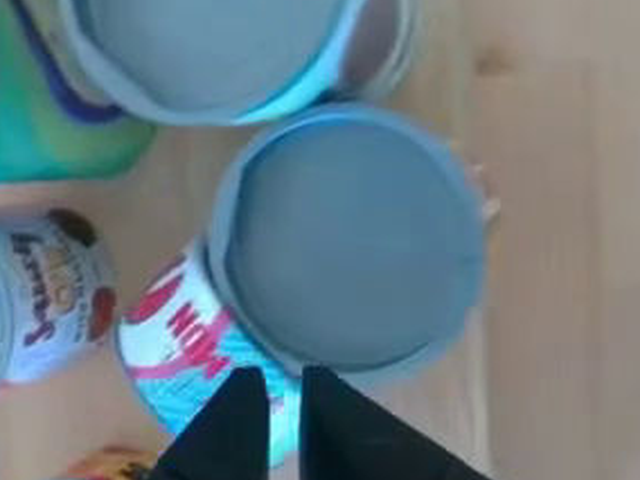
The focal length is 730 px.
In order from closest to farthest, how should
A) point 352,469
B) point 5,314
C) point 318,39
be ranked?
point 352,469 < point 318,39 < point 5,314

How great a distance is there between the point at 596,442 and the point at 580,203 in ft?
0.366

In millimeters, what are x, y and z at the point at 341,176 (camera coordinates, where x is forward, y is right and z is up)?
(172, 4, 14)

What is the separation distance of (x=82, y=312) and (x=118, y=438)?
0.193 ft

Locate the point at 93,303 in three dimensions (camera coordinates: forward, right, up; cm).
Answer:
(24.2, -7.7, -2.1)

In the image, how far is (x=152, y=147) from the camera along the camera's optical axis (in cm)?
24.6

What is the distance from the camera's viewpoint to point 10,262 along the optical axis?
207mm

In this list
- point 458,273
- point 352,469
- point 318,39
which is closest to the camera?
point 352,469

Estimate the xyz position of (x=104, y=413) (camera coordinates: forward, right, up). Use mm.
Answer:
(264, -81, -65)

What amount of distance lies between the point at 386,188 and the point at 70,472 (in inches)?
6.11

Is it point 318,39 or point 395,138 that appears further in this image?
point 395,138

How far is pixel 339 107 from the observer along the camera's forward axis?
0.543ft

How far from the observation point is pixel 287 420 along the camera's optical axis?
18.3 cm

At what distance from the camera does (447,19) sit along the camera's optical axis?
0.693ft

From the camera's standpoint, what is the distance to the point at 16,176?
7.70 inches

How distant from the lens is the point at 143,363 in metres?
0.185

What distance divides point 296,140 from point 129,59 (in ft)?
0.139

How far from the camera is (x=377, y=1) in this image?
0.162 metres

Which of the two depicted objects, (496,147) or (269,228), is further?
(496,147)

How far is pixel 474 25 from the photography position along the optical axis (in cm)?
35.3

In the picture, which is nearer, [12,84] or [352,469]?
[352,469]

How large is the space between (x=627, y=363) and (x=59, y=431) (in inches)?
9.89

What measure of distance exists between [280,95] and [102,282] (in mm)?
127
